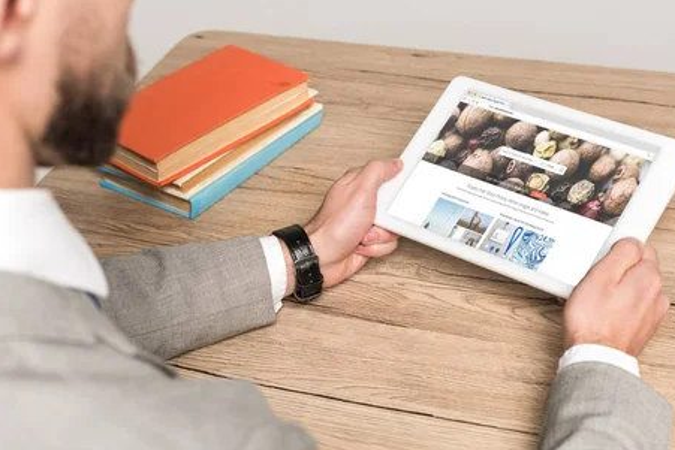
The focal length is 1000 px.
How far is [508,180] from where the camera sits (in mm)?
1278

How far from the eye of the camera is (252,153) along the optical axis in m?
1.47

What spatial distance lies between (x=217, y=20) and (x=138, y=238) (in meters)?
2.23

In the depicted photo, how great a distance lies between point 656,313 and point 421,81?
64cm

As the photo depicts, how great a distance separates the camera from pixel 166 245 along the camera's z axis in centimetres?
136

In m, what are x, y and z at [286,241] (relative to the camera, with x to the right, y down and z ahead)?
(-0.07, 0.02, 1.29)

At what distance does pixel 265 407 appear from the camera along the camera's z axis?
0.83 m

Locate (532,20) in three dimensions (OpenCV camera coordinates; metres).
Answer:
(0.62, -0.65, 3.17)

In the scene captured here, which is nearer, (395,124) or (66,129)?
(66,129)

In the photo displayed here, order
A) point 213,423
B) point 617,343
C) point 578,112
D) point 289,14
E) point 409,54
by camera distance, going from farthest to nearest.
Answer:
1. point 289,14
2. point 409,54
3. point 578,112
4. point 617,343
5. point 213,423

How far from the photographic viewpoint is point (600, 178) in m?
1.26

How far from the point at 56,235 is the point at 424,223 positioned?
56cm

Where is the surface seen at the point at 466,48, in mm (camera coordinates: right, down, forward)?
(418, -573, 3223)

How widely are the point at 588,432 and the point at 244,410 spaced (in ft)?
1.24

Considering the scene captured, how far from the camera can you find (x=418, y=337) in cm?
119

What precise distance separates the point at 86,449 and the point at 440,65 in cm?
111

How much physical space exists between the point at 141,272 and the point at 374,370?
320 mm

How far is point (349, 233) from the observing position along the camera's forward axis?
1283mm

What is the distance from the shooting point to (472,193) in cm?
128

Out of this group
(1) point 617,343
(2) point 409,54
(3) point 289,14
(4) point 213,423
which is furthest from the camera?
(3) point 289,14

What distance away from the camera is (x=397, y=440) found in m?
1.07

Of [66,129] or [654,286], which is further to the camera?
[654,286]
